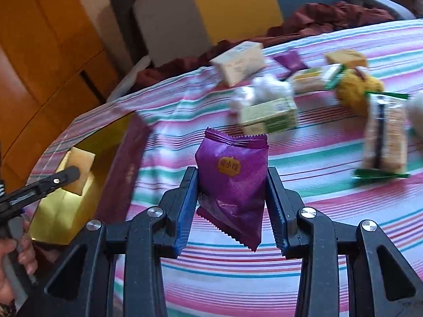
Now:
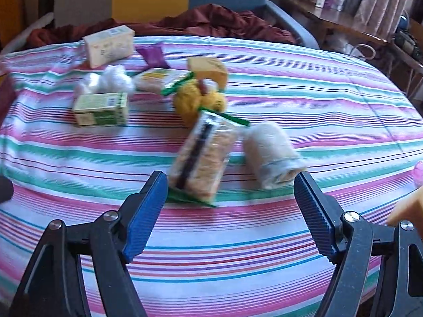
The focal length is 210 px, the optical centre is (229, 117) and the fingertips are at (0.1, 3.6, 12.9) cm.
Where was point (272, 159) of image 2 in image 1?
out of view
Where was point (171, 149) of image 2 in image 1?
[349, 138]
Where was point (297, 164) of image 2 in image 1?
out of view
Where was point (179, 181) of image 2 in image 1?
[374, 161]
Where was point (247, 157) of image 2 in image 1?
[415, 127]
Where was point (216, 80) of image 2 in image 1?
[364, 66]
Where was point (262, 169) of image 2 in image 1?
out of view
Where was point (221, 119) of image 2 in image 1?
[388, 97]
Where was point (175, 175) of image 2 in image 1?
[370, 156]
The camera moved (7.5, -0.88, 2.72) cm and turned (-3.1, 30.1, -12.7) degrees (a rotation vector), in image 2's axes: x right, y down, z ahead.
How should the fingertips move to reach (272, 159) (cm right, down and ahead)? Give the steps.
In image 1: out of view, so can't triangulate
Depth ≈ 19.6 cm
Right of the camera = (x - centre x) * depth / focal length = (272 - 229) * 19.6 / 210 = 4.0 cm
Down from the camera = (y - centre y) * depth / focal length = (159 - 117) * 19.6 / 210 = 3.9 cm
Offset = (right, down, depth) - fingertips = (4.0, 3.9, 19.6) - (0.1, 3.6, 12.9) = (3.9, 0.3, 6.7) cm
If I closed now, would that point be between the fingertips? no
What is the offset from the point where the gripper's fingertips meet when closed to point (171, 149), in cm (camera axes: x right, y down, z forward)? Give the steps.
In image 1: (349, 138)
Lens distortion: too large to triangulate
Depth ≈ 23.4 cm
Right of the camera ≈ -6.7 cm
Down from the camera ≈ 3.7 cm
Offset = (right, down, depth) - fingertips = (-6.7, 3.7, 23.4) - (0.1, 3.6, 12.9) = (-6.8, 0.1, 10.5) cm
If I closed now, would that point be between the fingertips? no
